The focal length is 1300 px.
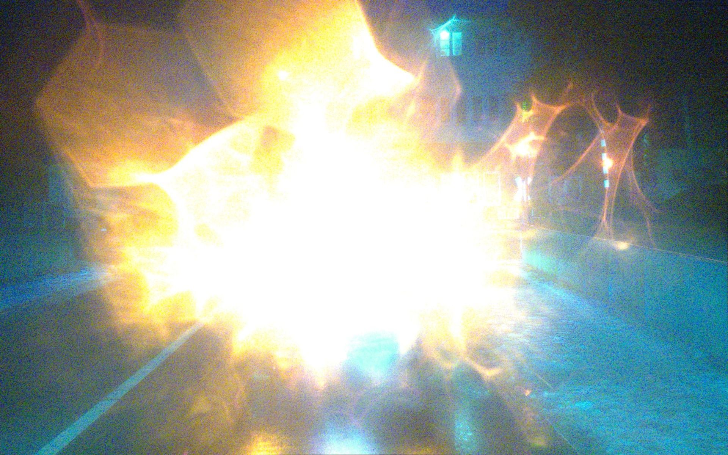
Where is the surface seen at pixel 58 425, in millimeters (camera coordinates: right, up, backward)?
(-2079, -1383, -8913)

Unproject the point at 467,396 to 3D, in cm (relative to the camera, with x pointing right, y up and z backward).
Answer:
(85, -138, -1040)

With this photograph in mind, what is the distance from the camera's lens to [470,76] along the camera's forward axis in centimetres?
6059

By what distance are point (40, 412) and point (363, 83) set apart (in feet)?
173

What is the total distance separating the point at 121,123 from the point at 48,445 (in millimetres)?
72056

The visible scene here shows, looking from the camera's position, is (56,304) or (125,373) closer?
(125,373)

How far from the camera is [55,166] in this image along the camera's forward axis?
6288cm

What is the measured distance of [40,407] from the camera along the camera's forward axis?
9.58m

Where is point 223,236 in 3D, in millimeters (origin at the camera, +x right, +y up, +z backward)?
(-6058, -597, -57072)

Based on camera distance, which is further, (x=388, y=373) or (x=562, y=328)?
(x=562, y=328)

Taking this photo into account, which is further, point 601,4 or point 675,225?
point 675,225

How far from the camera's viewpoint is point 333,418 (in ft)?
34.9

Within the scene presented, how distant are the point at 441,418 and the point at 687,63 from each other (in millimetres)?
14598

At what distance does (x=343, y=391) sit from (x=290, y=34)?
5301cm

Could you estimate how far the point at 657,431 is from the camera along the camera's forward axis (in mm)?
8410

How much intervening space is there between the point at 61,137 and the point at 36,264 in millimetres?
54199

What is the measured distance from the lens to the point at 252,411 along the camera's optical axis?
1052 cm

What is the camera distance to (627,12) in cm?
2172

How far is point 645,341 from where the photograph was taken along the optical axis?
13497 millimetres

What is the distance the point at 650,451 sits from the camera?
784 cm

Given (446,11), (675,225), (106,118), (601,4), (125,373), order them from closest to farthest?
1. (125,373)
2. (601,4)
3. (675,225)
4. (446,11)
5. (106,118)

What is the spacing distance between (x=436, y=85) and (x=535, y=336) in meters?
47.4

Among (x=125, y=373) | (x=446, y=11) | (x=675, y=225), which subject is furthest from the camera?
(x=446, y=11)
